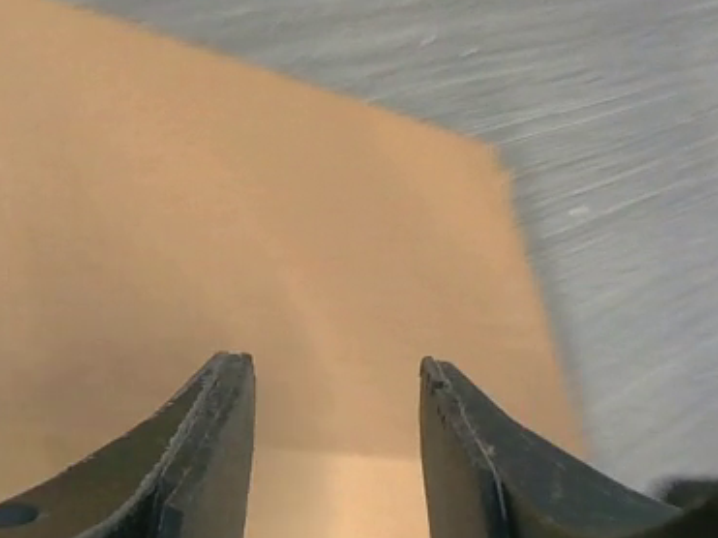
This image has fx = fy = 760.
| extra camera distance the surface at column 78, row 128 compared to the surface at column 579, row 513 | 124 millimeters. |
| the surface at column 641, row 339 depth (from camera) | 372 millimeters. |
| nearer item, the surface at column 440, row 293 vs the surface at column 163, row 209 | The surface at column 163, row 209. |
